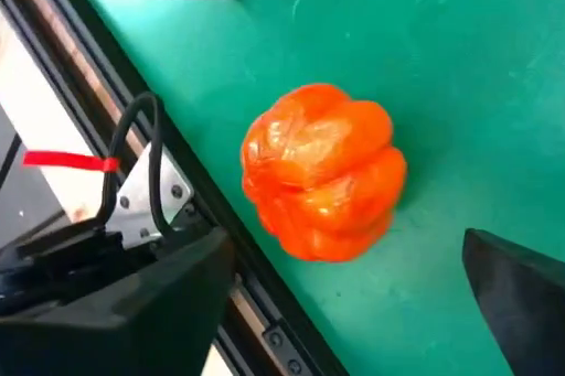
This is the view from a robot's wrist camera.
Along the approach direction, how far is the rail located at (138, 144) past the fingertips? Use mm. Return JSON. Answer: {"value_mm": 160}
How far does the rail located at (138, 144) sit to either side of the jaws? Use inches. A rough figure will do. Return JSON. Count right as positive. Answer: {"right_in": -6}
